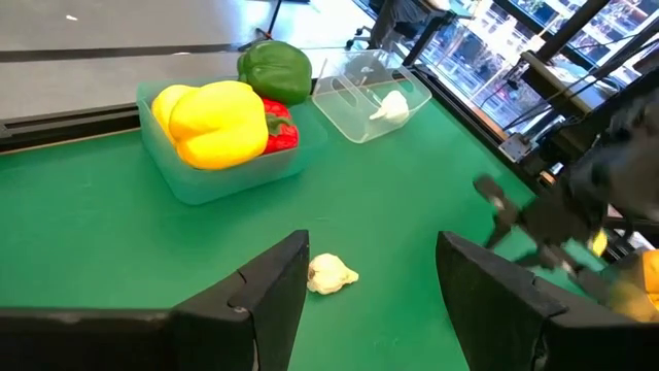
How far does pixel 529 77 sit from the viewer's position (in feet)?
3.434

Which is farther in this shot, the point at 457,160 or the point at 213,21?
the point at 213,21

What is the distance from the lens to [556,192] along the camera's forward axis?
1.225ft

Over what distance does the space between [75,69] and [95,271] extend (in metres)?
1.619

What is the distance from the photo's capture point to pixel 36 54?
141.0 centimetres

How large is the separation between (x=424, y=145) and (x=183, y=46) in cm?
177.4

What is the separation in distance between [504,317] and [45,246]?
0.338 metres

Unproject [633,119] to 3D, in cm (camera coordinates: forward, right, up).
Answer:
(34.6, 31.6, 7.3)

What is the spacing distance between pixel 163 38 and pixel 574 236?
2.136 meters

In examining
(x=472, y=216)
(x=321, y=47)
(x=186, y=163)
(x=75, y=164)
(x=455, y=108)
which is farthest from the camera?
(x=321, y=47)

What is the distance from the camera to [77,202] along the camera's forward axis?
0.300 m

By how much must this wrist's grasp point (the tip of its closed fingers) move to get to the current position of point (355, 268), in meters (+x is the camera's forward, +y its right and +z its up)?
(0.286, 0.017, -0.075)

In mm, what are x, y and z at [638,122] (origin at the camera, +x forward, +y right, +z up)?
(337, 313, 68)

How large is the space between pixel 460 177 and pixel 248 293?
2.084 feet

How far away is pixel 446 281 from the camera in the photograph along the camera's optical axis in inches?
3.54

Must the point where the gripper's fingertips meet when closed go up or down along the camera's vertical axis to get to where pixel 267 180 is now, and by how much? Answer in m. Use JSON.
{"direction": "up", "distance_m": 0.029}

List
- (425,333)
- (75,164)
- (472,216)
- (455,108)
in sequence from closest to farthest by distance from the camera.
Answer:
(75,164)
(425,333)
(472,216)
(455,108)

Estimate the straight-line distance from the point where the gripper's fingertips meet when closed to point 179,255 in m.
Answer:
0.259

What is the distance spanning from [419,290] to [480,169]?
15.11 inches

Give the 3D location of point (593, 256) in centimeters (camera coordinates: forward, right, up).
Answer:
(69.8, 55.2, -14.2)

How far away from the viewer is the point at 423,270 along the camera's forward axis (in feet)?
1.458

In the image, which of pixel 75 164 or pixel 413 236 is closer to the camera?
pixel 75 164

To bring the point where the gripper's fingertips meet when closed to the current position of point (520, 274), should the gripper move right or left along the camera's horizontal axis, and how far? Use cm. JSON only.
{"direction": "right", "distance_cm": 3.0}

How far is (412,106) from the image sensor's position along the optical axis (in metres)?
0.635

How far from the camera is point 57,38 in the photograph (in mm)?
1509

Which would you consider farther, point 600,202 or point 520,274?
point 600,202

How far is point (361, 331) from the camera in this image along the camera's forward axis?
0.348 m
